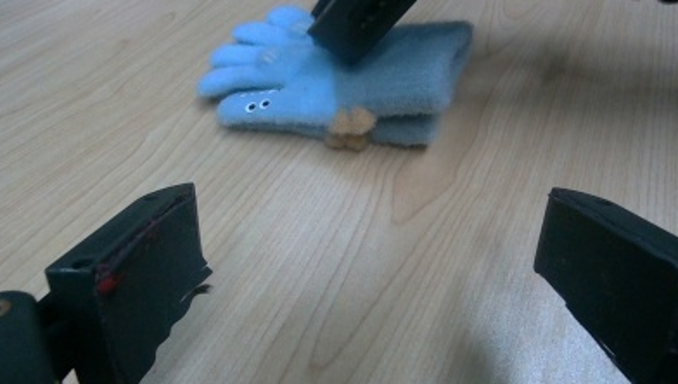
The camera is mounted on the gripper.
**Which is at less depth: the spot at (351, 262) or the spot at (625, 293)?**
the spot at (625, 293)

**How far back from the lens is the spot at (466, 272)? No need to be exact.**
0.13 m

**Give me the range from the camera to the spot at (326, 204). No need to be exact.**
0.15 m

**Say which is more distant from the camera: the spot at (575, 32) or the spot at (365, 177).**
the spot at (575, 32)

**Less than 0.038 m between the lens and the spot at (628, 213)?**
nope

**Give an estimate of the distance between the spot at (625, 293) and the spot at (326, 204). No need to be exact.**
0.10 m

